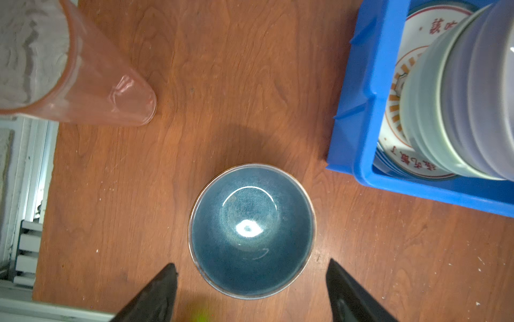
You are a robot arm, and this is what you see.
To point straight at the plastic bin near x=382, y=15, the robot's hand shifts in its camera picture up.
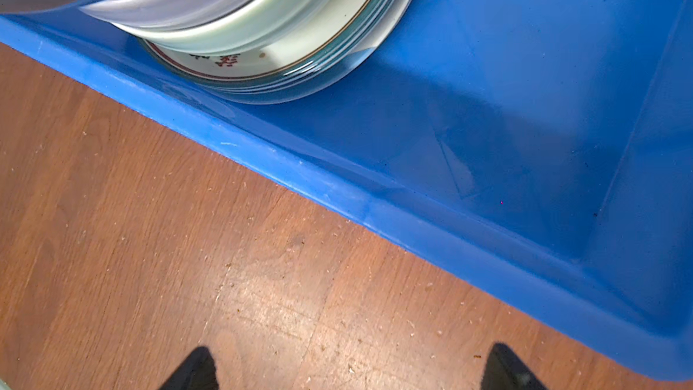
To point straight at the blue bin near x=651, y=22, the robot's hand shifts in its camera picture up.
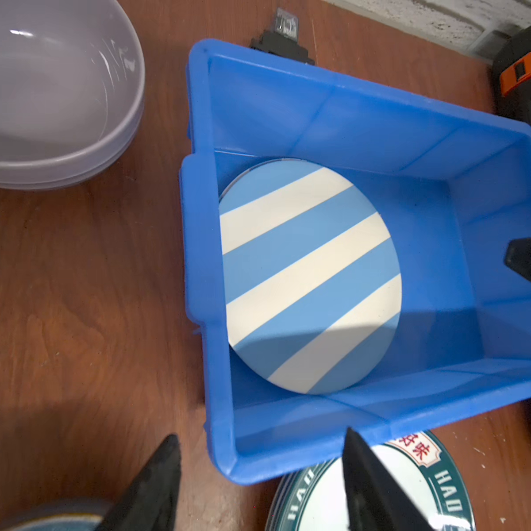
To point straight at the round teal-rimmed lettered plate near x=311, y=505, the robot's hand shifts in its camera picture down.
